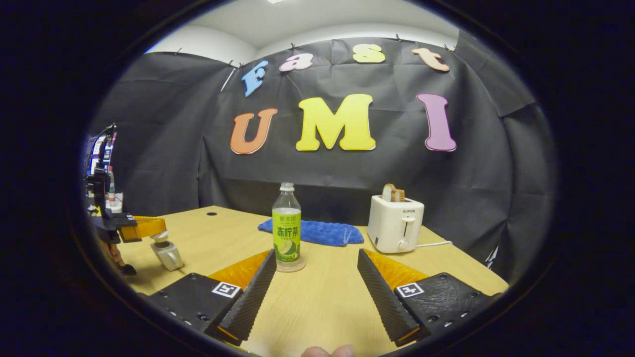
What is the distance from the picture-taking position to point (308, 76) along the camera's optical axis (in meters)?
0.729

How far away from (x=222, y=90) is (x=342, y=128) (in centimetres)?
125.5

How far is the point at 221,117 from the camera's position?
932mm

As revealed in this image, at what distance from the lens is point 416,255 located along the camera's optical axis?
337 millimetres

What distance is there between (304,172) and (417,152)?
47.9 centimetres

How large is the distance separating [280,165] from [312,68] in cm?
71.5

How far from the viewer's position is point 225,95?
3.201ft

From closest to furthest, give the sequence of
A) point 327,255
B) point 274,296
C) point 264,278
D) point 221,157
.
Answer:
point 264,278 < point 274,296 < point 327,255 < point 221,157

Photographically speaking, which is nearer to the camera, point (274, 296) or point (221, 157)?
point (274, 296)

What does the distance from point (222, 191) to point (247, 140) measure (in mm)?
393

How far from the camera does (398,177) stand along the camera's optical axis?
551mm

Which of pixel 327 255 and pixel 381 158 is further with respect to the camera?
pixel 381 158

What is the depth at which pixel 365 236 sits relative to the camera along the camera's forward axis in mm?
521

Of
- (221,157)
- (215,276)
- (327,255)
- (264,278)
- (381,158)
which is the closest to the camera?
(215,276)

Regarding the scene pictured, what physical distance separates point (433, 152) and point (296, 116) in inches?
25.29

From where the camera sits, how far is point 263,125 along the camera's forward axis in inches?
30.73

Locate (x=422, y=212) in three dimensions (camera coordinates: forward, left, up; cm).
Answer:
(34.1, -26.6, -8.9)

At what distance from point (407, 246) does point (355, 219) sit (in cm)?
30.3

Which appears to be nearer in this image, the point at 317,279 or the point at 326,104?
the point at 317,279

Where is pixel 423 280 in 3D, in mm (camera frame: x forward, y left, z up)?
(63, -64, -69)

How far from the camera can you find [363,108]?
0.607 metres

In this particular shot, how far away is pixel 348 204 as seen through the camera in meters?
0.634

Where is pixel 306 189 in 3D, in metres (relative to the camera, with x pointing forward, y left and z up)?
(0.681, 0.055, -0.035)
